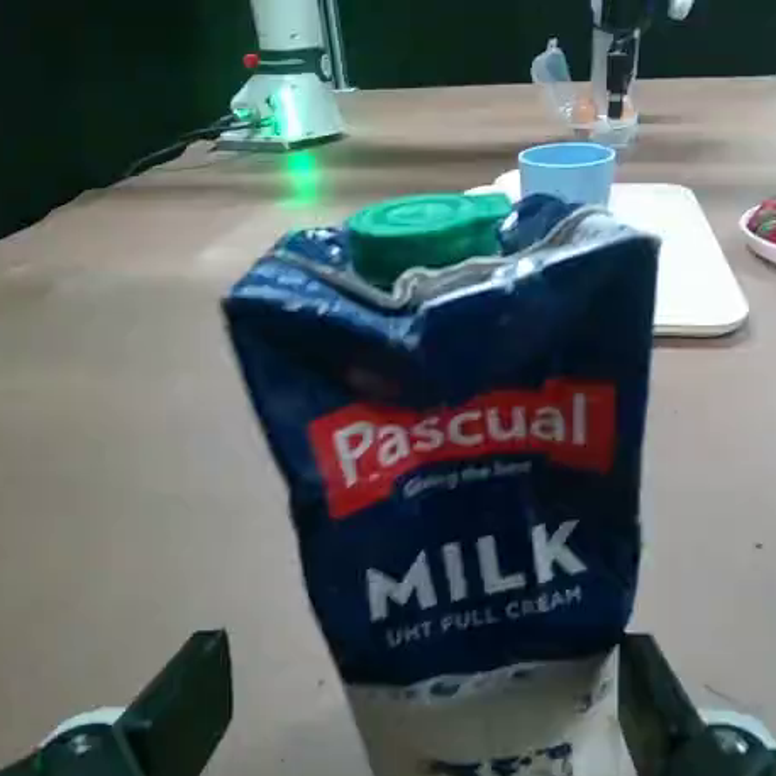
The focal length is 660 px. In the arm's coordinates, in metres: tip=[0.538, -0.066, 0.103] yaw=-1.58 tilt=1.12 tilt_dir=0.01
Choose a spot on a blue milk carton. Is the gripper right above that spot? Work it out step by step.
Blue milk carton: at (466, 493)
Where the gripper would land: (430, 639)
Gap right in the picture ~ 0.011 m
Gap up in the picture ~ -0.013 m, after correcting for the viewing angle (in raw pixels, the point is above the landing spot)
Picture right, in the arm's axes = (cos(yaw), sin(yaw)) = (cos(-1.58), sin(-1.58)) = (-0.009, -1.000)
Picture up, in the arm's axes = (-sin(yaw), cos(yaw)) = (1.000, -0.009)
Move = gap right * picture right + gap up * picture up = 0.011 * (-0.009, -1.000) + (-0.013) * (1.000, -0.009) = (-0.013, -0.011) m
Target = tip + move = (0.538, -0.066) + (-0.013, -0.011) = (0.525, -0.077) m
Distance to move = sqrt((-0.013)**2 + (-0.011)**2) = 0.017 m
Lined up (within 0.02 m)? 0.017 < 0.02, so yes
